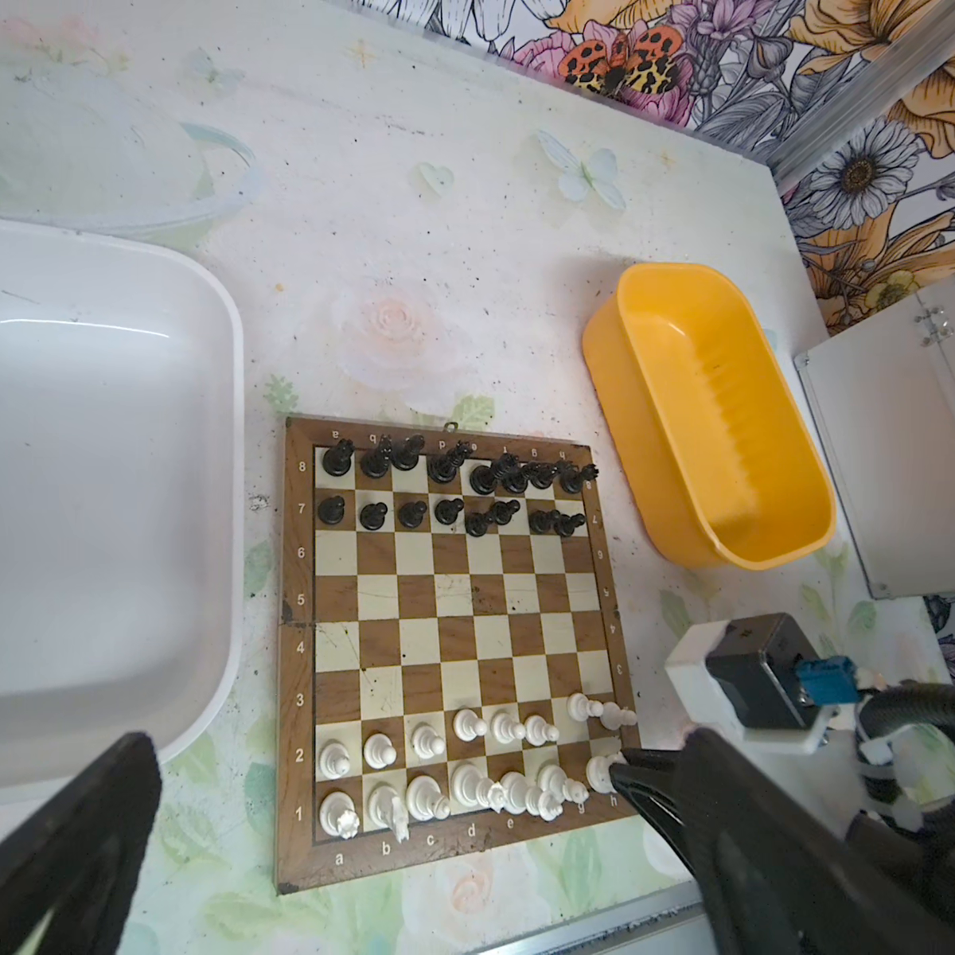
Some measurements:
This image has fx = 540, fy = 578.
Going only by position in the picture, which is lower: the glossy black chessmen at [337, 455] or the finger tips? the finger tips
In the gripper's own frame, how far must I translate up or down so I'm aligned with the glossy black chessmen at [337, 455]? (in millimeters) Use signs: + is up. -58
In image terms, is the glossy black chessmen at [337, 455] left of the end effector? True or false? true
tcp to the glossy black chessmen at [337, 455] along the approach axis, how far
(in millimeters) 235
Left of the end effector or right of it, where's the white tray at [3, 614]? left
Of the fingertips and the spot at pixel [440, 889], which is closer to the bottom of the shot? the spot at pixel [440, 889]
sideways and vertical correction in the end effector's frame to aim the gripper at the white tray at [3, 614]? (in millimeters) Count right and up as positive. (-207, -98)
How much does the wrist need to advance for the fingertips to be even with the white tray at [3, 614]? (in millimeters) 149
